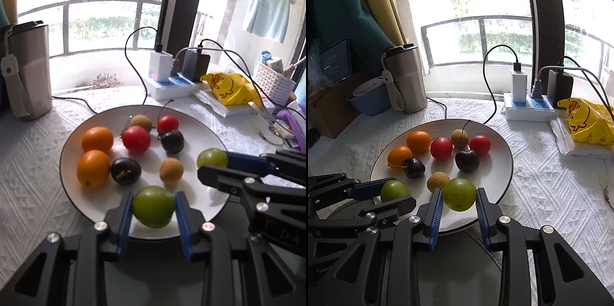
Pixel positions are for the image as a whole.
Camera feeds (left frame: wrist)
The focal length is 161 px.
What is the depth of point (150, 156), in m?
0.182
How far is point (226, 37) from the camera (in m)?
1.486
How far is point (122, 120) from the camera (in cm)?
20.6
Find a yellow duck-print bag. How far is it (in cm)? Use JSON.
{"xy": [230, 89], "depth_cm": 25.8}
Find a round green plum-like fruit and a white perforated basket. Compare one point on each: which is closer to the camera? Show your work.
Round green plum-like fruit: at (153, 207), depth ≈ 10.0 cm
White perforated basket: at (273, 82), depth ≈ 27.9 cm
Compare the depths: 10.0 < 27.9
Answer: round green plum-like fruit
